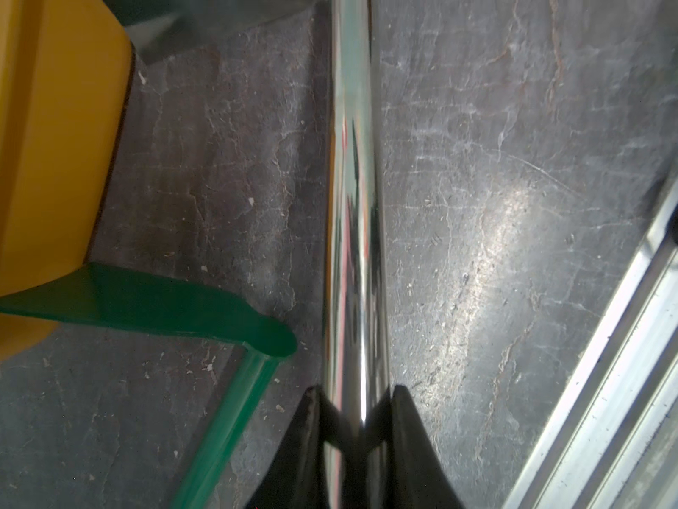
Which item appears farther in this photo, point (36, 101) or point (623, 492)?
point (623, 492)

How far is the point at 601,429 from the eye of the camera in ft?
0.550

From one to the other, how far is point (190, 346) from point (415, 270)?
6.23 inches

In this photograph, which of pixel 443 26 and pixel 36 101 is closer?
pixel 36 101

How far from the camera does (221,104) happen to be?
17.2 cm

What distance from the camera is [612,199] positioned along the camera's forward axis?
14.8cm

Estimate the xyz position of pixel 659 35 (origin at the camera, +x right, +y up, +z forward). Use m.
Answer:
(0.164, 0.105, 0.133)

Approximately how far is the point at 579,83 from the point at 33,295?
0.965ft

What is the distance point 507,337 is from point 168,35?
263mm

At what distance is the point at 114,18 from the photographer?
0.157 meters

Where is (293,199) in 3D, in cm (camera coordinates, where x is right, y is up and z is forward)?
(-2.7, 3.2, 17.4)

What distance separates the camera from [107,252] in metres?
0.199

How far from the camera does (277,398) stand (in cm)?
19.8

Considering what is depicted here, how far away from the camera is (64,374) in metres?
0.220

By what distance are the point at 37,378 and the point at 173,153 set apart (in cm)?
19.1

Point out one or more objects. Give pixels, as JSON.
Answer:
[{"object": "chrome shaft", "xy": [353, 221]}]

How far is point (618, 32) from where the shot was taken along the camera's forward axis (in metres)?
0.136

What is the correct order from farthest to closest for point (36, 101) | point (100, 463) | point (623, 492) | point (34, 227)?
1. point (100, 463)
2. point (623, 492)
3. point (34, 227)
4. point (36, 101)
